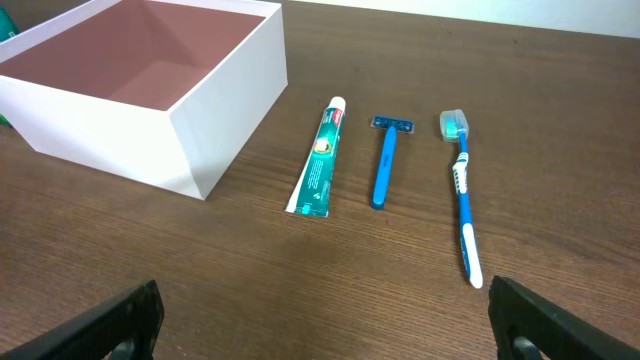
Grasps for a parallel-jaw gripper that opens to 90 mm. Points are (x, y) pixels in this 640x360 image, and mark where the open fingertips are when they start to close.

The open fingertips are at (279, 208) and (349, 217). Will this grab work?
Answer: No

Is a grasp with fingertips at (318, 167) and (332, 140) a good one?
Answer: No

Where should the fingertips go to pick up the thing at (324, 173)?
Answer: [[301, 152], [348, 157]]

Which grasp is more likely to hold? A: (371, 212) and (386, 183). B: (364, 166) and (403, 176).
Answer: B

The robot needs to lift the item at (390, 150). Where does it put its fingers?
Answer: [[367, 165], [402, 172]]

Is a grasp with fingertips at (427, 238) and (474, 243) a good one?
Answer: No

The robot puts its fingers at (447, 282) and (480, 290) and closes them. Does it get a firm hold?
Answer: No

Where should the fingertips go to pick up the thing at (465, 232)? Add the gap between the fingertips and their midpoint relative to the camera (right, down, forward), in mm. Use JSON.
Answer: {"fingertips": [[439, 181], [476, 186]], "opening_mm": 31, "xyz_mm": [125, 5, 287]}

